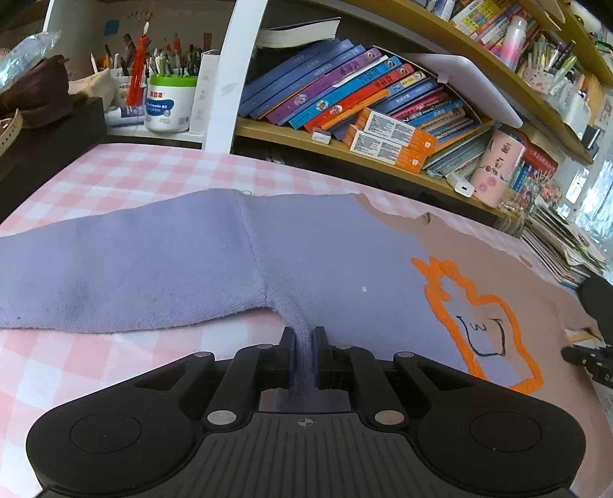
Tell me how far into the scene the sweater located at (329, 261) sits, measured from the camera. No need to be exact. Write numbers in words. two hundred twenty-six millimetres
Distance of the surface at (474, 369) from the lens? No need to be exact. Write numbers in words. one hundred seventy-four millimetres
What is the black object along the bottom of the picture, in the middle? It is a black robot gripper with two jaws.
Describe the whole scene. A lavender and beige garment with an orange-outlined design is spread on a table with a pink and white checked cover, and black gripper jaws are pinching its fabric. Behind it are shelves filled with books, pens and other small items. Part of another black gripper shows at the right edge.
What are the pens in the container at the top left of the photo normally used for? Writing or drawing
